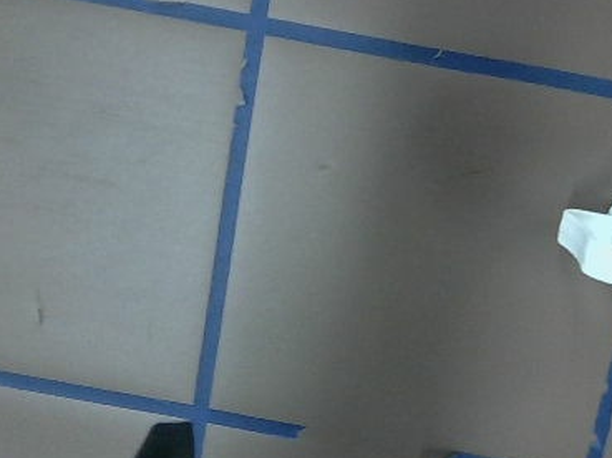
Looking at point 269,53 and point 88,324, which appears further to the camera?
point 88,324

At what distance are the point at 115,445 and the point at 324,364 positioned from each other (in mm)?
139

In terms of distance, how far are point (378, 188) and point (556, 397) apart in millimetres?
165

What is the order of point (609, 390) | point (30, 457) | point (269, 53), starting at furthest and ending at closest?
point (30, 457) → point (609, 390) → point (269, 53)

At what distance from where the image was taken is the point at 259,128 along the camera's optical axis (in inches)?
16.88

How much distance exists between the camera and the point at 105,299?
1.524 feet

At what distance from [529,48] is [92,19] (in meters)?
0.239

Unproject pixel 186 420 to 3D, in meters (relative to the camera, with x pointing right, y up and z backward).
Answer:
(-0.071, -0.115, -0.481)

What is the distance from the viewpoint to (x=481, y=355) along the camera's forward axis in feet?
1.488

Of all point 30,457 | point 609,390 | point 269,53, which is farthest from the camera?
point 30,457

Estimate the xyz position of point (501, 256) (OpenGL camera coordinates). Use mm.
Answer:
(112, -16, -436)

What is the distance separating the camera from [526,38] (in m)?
0.402

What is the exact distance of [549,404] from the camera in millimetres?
458

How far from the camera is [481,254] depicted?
1.433ft

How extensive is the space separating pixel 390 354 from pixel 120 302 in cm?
16.1

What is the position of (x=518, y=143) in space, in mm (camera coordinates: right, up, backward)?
(118, 47, -418)

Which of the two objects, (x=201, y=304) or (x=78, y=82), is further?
(x=201, y=304)

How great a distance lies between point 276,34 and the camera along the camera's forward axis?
414 millimetres

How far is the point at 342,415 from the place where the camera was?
1.547ft

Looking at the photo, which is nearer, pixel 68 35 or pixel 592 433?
pixel 68 35

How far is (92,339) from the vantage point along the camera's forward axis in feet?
1.549

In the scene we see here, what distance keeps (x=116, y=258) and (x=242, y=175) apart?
8.9 cm

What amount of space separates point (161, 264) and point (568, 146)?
241 mm
